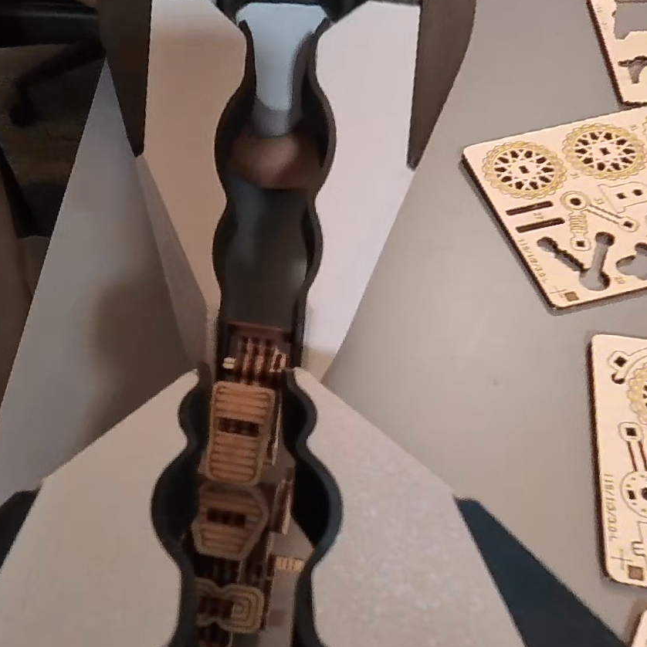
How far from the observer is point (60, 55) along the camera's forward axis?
57.80 inches

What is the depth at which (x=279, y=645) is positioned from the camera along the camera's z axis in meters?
0.166

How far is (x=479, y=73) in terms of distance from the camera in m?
0.337

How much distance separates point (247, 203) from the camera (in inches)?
10.93

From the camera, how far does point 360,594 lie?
0.074 m

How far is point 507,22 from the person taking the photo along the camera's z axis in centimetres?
36.3
